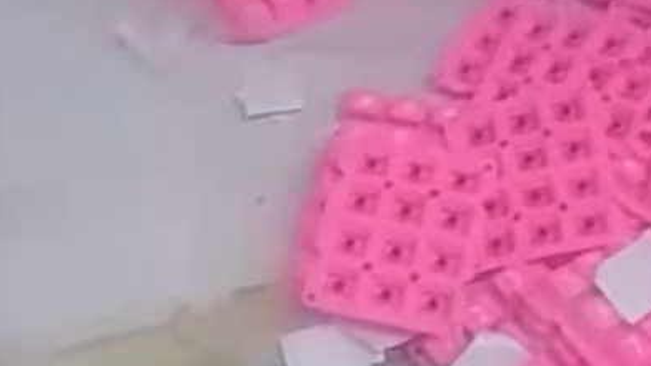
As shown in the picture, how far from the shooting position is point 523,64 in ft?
1.298

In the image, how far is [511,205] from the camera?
36.3cm

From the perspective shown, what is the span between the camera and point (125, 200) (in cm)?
40.6

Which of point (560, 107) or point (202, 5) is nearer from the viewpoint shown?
point (560, 107)

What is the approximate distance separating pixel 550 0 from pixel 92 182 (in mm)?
182

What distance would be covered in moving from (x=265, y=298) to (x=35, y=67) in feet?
0.430

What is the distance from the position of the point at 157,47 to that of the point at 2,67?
0.187 ft

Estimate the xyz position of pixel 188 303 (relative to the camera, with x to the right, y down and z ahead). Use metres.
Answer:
(-0.045, 0.040, 0.378)

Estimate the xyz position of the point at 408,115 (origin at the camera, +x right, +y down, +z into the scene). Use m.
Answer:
(0.029, -0.024, 0.402)

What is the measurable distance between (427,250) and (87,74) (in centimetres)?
15.1

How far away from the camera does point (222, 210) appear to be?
15.65 inches

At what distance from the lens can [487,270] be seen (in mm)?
357

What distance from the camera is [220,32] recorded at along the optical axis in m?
0.436

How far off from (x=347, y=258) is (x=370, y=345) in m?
0.028

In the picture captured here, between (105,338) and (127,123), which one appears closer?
(105,338)

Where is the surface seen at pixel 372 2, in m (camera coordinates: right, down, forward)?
(0.018, -0.069, 0.440)

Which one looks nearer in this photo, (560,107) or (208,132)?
(560,107)

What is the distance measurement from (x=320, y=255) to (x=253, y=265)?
0.030 metres

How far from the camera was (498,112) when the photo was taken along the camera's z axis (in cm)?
38.2

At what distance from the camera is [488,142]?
1.240 ft

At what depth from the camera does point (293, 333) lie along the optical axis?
0.362 m
